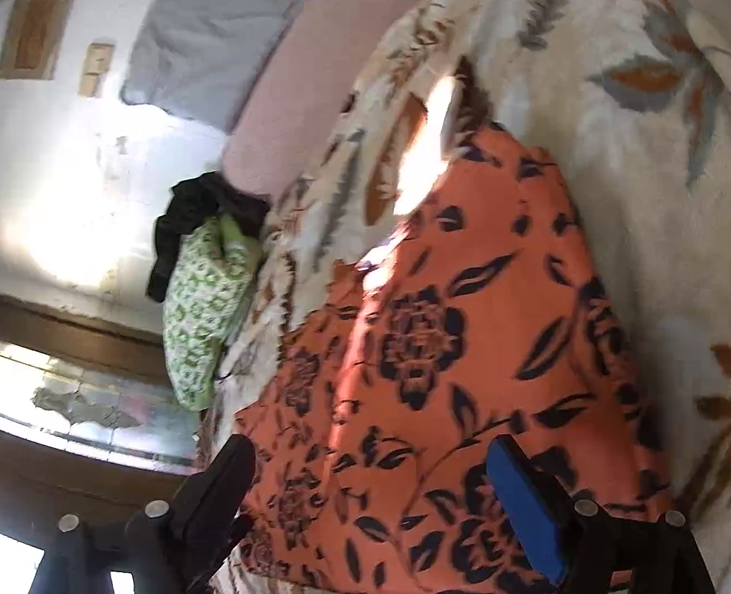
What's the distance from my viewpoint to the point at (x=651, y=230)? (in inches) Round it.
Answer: Approximately 5 inches.
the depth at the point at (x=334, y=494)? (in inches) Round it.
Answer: Approximately 9 inches.
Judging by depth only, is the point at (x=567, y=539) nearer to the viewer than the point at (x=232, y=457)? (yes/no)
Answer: Yes.
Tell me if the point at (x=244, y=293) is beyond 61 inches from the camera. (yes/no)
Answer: No.
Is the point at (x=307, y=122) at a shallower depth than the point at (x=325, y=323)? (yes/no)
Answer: No.
